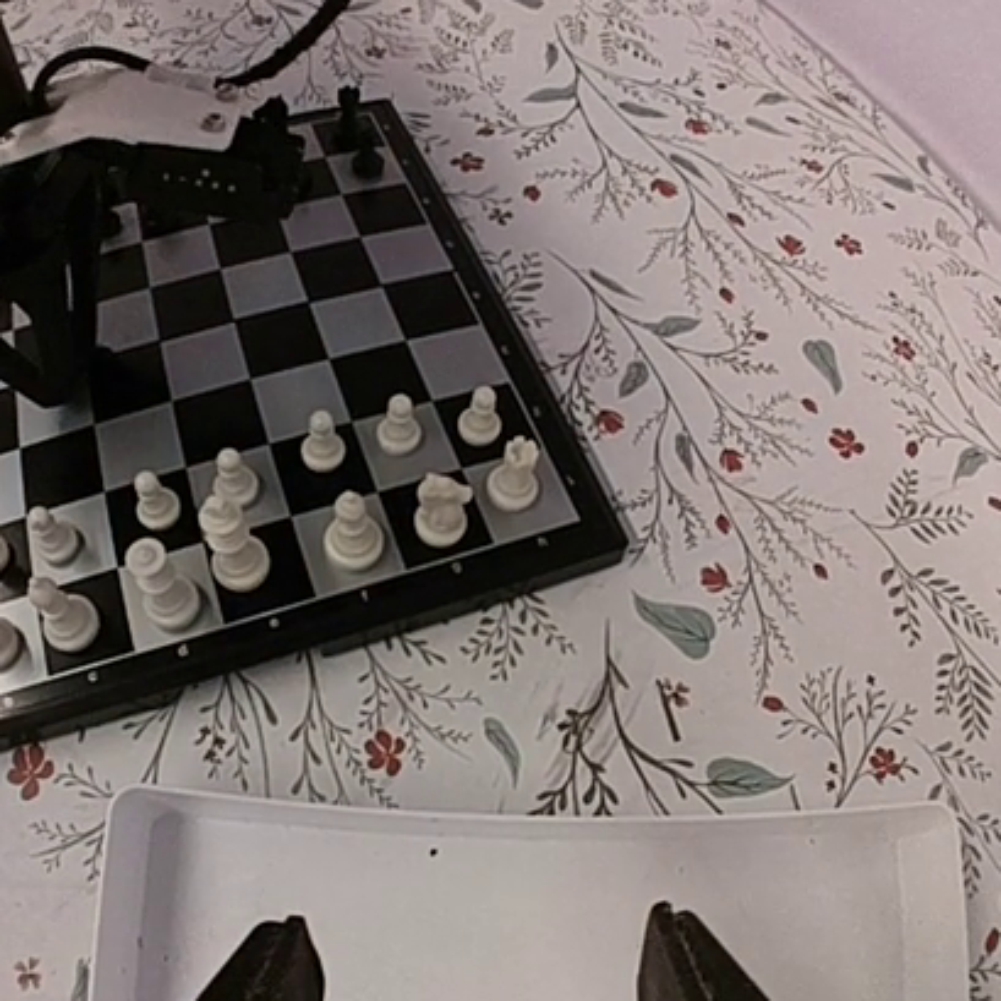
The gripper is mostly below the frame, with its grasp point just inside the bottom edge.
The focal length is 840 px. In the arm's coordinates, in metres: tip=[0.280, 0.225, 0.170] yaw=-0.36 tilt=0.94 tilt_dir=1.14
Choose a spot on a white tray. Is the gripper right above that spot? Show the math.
White tray: at (473, 936)
Spot straight below the gripper: (425, 949)
Offset right in the image ≈ 0.014 m
Offset up in the image ≈ 0.004 m
Image right, in the arm's axes = (cos(yaw), sin(yaw)) = (cos(-0.36), sin(-0.36)) = (0.936, -0.352)
Image up, in the arm's axes = (-sin(yaw), cos(yaw)) = (0.352, 0.936)
Move = offset right × image right + offset up × image up = 0.014 × (0.936, -0.352) + 0.004 × (0.352, 0.936) = (0.015, -0.001) m
Goal = tip + move = (0.280, 0.225) + (0.015, -0.001) = (0.295, 0.224) m
Length of the move = √(0.015² + (-0.001)²) = 0.015 m
Lined up (within 0.02 m)? 0.015 < 0.02, so yes
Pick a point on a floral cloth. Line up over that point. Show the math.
Floral cloth: at (926, 571)
Spot straight below the gripper: (425, 949)
Offset right in the image ≈ 0.209 m
Offset up in the image ≈ 0.133 m
Image right, in the arm's axes = (cos(yaw), sin(yaw)) = (cos(-0.36), sin(-0.36)) = (0.936, -0.352)
Image up, in the arm's axes = (-sin(yaw), cos(yaw)) = (0.352, 0.936)
Move = offset right × image right + offset up × image up = 0.209 × (0.936, -0.352) + 0.133 × (0.352, 0.936) = (0.242, 0.051) m
Goal = tip + move = (0.280, 0.225) + (0.242, 0.051) = (0.522, 0.276) m
Length of the move = √(0.242² + 0.051²) = 0.247 m
Lined up before the move (within 0.02 m)? 0.247 ≥ 0.02, so no
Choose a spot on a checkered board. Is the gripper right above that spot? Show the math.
Checkered board: at (241, 326)
Spot straight below the gripper: (425, 949)
Offset right in the image ≈ -0.076 m
Offset up in the image ≈ 0.229 m
Image right, in the arm's axes = (cos(yaw), sin(yaw)) = (cos(-0.36), sin(-0.36)) = (0.936, -0.352)
Image up, in the arm's axes = (-sin(yaw), cos(yaw)) = (0.352, 0.936)
Move = offset right × image right + offset up × image up = -0.076 × (0.936, -0.352) + 0.229 × (0.352, 0.936) = (0.009, 0.241) m
Goal = tip + move = (0.280, 0.225) + (0.009, 0.241) = (0.289, 0.466) m
Length of the move = √(0.009² + 0.241²) = 0.241 m
Lined up (within 0.02 m)? 0.241 ≥ 0.02, so no
